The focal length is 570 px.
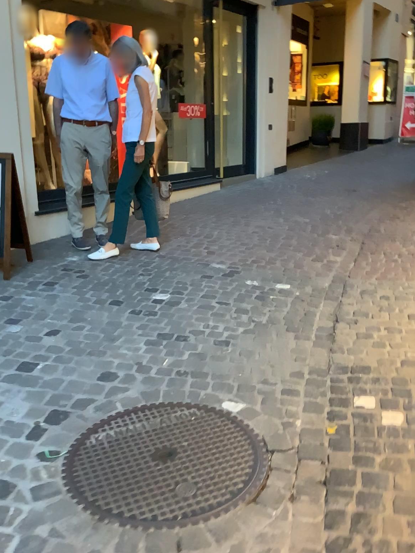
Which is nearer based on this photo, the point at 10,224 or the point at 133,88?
the point at 10,224

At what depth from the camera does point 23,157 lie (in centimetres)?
430

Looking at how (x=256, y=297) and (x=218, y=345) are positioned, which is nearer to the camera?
(x=218, y=345)

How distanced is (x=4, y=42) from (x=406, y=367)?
11.9ft

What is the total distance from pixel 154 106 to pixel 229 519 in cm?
347

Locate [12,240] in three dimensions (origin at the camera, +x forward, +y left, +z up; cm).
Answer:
(403, 138, 25)

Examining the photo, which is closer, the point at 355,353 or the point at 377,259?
the point at 355,353

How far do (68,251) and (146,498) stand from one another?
10.1ft

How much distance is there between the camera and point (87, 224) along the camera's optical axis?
478cm

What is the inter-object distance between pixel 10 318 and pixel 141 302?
774mm

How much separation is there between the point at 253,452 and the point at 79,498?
639 mm

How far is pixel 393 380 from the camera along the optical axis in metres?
2.57

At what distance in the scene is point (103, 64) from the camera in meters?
4.60

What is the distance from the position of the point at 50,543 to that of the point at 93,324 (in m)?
1.62

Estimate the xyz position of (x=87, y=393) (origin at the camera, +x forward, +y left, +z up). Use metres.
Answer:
(2.53, 0.53, -0.52)

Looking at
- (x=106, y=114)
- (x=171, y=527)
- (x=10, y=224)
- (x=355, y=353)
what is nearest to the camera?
(x=171, y=527)

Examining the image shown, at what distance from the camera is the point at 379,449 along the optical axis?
2088mm

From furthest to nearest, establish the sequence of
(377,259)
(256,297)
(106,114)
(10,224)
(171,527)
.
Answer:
1. (106,114)
2. (377,259)
3. (10,224)
4. (256,297)
5. (171,527)

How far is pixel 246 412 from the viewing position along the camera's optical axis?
94.0 inches

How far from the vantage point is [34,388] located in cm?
256

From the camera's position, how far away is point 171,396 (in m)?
2.52

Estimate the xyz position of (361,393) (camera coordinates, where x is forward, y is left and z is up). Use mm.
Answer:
(2480, -664, -506)

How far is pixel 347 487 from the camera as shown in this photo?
1914 millimetres
